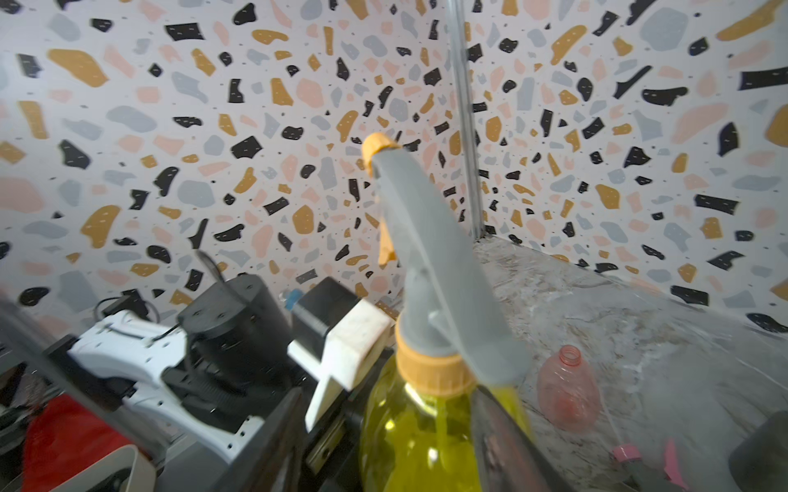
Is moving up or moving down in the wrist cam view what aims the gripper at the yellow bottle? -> down
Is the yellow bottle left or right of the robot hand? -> right
